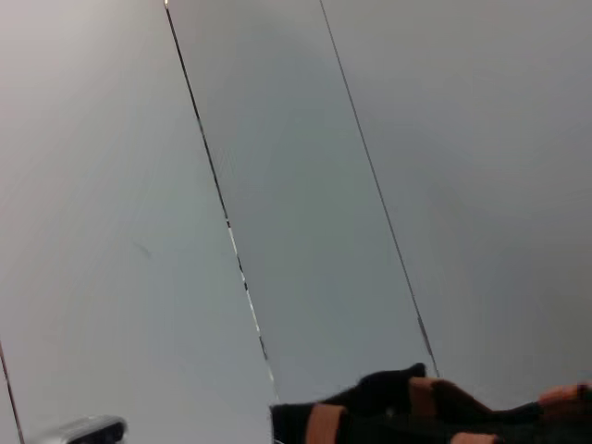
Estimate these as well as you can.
the point at (x=362, y=191) z distance from camera:
27.9in
the point at (x=202, y=232) z distance from camera:
37.0in
the point at (x=80, y=191) z distance from camera:
33.4in
the point at (x=523, y=40) z distance from camera:
21.0in
